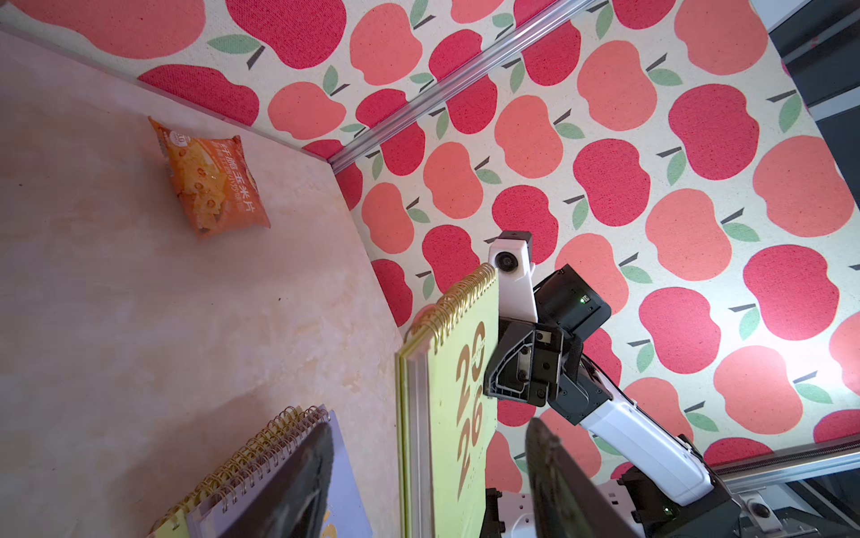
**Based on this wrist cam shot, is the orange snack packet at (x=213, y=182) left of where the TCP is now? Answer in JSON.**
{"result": true}

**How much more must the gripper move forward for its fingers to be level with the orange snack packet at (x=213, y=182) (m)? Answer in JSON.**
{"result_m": 0.31}

